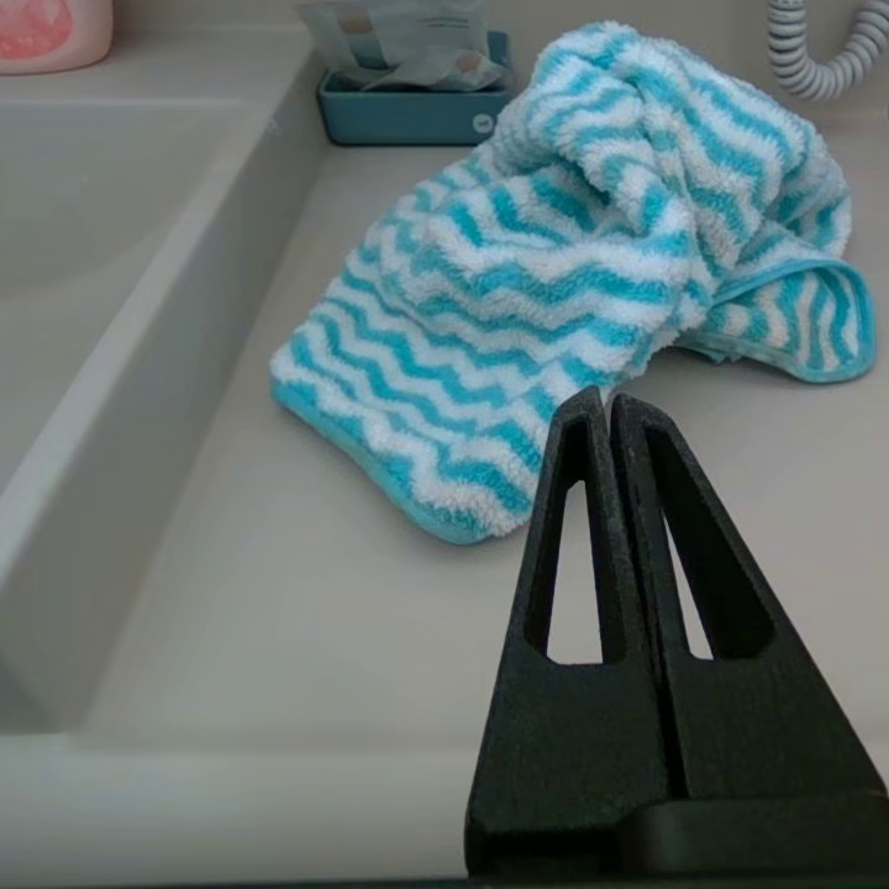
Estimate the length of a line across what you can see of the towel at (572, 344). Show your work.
Physical size ≈ 20.8 cm
Opposite edges: (407, 514), (796, 116)
Size in the image = √((796 - 407)² + (514 - 116)²) = 557 px
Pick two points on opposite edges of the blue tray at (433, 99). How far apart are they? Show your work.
Physical size ≈ 11.1 cm
Opposite edges: (326, 127), (514, 79)
Size in the image = √((514 - 326)² + (127 - 79)²) = 194 px
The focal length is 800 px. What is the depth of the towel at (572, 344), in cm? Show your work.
Depth = focal length · physical size / size in the image = 800 · 20.8 / 557 = 29.9 cm
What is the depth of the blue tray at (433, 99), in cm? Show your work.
Depth = focal length · physical size / size in the image = 800 · 11.1 / 194 = 45.8 cm
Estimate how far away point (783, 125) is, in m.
0.300
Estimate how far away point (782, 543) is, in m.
0.282
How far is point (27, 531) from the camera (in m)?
0.215
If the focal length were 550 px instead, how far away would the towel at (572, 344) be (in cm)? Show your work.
Depth = focal length · physical size / size in the image = 550 · 20.8 / 557 = 20.5 cm
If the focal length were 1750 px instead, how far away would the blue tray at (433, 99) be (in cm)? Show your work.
Depth = focal length · physical size / size in the image = 1750 · 11.1 / 194 = 100.1 cm
